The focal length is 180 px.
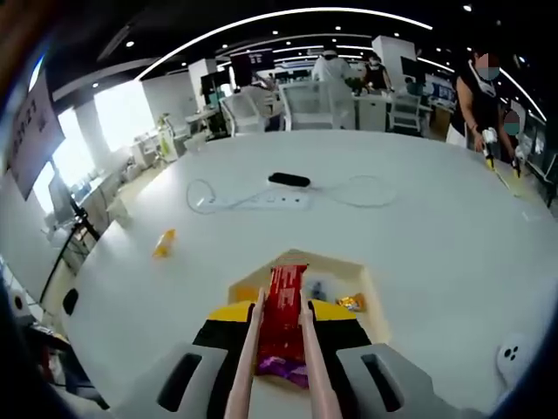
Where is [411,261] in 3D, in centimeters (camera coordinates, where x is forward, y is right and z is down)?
(25.9, 22.7, 7.8)

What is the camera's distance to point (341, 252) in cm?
30.3

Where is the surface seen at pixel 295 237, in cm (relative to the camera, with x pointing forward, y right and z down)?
(34.4, 2.5, 4.0)

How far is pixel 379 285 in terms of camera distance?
9.60 inches

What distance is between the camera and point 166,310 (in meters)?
0.254

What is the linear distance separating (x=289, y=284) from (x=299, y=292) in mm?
11

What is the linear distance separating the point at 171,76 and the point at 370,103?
5.653 m

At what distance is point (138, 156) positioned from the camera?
3210 millimetres

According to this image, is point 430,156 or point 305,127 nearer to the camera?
point 430,156

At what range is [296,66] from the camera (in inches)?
181.86

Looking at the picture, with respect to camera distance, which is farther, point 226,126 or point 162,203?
point 226,126

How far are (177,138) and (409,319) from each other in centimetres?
388.5

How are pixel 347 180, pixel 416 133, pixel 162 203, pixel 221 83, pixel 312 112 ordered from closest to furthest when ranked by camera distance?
pixel 347 180
pixel 162 203
pixel 312 112
pixel 416 133
pixel 221 83

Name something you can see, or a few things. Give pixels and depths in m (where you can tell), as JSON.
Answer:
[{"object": "red snack packet", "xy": [285, 302], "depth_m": 0.117}, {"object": "container", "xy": [370, 302], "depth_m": 0.212}, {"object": "orange wrapped sweet", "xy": [349, 303]}]

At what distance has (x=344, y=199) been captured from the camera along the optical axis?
408 mm

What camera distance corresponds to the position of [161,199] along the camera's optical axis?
1.826ft

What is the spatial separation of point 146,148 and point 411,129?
5175 millimetres

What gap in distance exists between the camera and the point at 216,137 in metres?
3.464
